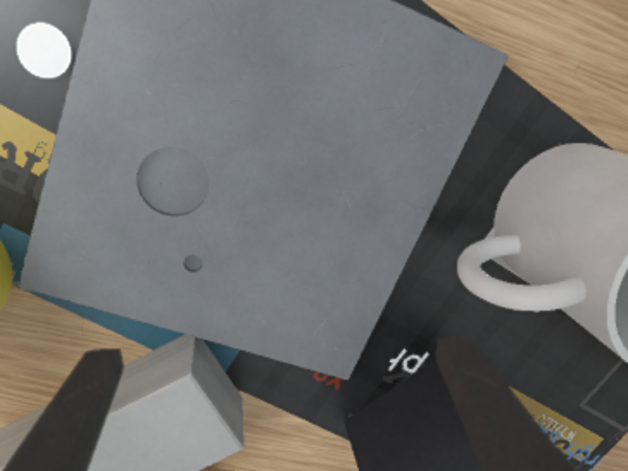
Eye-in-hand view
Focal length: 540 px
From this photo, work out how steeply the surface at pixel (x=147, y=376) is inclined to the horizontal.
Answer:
About 90 deg.
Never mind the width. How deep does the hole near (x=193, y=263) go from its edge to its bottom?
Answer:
About 0.4 cm.
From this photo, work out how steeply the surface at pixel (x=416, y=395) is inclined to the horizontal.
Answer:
About 90 deg.
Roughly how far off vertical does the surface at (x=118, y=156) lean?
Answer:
About 90 deg.
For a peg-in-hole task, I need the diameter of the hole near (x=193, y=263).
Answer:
About 0.9 cm.
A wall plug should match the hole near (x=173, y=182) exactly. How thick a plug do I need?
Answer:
About 3.1 cm.
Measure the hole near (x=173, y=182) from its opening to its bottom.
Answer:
About 0.4 cm.
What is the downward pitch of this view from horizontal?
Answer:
About 69 deg.
